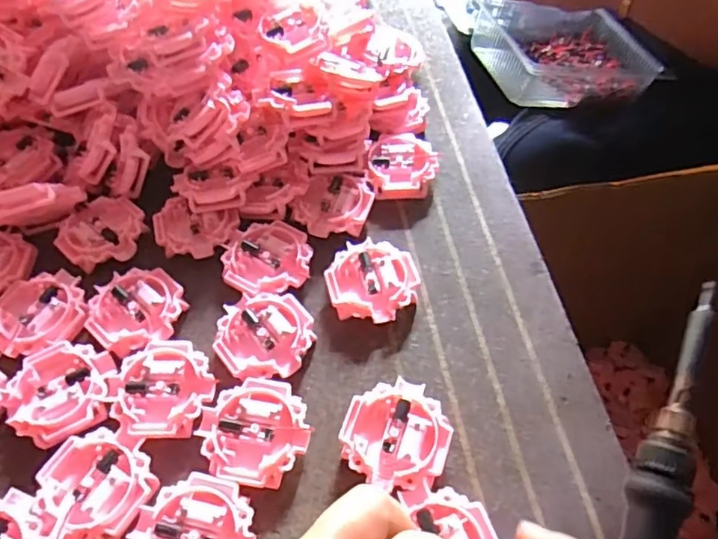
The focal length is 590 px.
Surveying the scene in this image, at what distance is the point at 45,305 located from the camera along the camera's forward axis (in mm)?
338

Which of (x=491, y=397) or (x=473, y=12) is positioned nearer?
(x=491, y=397)

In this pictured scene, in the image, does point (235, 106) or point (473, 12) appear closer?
point (235, 106)

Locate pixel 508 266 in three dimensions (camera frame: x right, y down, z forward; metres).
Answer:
(0.092, -0.002, 0.360)

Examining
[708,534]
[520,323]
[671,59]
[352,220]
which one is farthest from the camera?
[708,534]

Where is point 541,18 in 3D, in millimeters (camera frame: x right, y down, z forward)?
(246, -339, 791)

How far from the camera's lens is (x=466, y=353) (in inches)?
12.90

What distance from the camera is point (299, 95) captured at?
0.384 m

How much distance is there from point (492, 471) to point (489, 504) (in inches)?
0.64

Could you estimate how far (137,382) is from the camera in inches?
12.09

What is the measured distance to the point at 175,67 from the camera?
37.4 centimetres

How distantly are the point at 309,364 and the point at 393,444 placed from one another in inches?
2.73

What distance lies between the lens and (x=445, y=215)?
0.387 metres

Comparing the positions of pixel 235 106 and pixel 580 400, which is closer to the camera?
pixel 580 400

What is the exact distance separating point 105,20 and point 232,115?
10.9 centimetres

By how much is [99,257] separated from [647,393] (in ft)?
2.643

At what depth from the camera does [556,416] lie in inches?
12.02

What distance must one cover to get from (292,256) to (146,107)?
0.147 meters

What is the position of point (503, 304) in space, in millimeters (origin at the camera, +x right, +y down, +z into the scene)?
(85, 20, 345)

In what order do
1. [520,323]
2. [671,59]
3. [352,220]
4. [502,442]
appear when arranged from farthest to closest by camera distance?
[671,59] → [352,220] → [520,323] → [502,442]

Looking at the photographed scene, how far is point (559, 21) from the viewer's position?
795 millimetres

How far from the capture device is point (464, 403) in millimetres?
312

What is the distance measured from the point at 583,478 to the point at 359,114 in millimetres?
255
